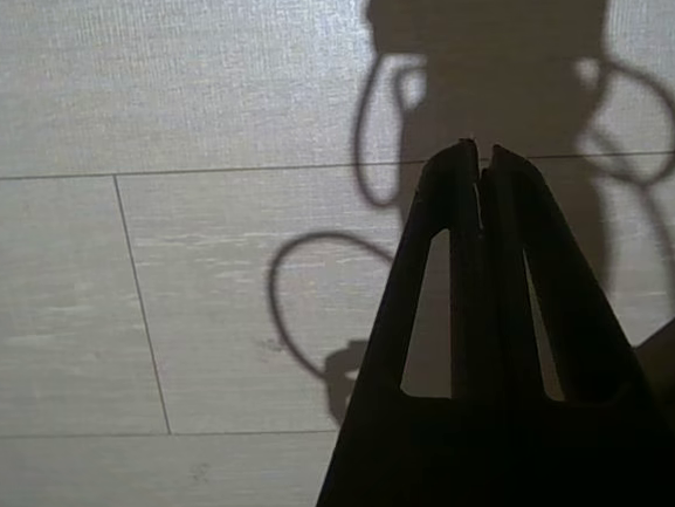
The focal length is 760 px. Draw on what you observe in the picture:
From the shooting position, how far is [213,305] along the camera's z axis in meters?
0.511

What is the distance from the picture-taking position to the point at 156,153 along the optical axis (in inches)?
18.41

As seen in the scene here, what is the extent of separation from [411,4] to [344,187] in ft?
0.383

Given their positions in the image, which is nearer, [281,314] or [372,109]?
[372,109]

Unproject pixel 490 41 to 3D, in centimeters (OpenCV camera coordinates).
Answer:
(8.7, -12.0, 41.6)

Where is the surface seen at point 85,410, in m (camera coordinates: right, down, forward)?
(-0.176, 0.110, 0.562)

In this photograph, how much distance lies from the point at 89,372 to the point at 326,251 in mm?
194

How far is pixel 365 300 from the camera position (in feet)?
1.637

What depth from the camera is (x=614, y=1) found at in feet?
1.306

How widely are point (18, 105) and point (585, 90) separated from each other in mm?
335

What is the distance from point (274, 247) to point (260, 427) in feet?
0.472

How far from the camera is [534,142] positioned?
438 millimetres

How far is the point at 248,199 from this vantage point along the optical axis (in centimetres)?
47.4

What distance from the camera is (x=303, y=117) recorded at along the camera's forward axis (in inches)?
17.59

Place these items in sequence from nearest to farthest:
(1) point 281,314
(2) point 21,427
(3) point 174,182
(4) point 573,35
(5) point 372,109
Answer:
(4) point 573,35 → (5) point 372,109 → (3) point 174,182 → (1) point 281,314 → (2) point 21,427

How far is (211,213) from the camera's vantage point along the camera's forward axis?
0.481 m

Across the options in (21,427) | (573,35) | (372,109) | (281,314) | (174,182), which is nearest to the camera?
(573,35)

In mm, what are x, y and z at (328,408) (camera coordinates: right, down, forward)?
(-5, 107, 539)

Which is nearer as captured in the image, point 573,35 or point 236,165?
point 573,35

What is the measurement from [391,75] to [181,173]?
0.142 metres

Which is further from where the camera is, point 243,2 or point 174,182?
point 174,182

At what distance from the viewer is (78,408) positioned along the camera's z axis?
561mm

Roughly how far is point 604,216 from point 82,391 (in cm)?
37.5
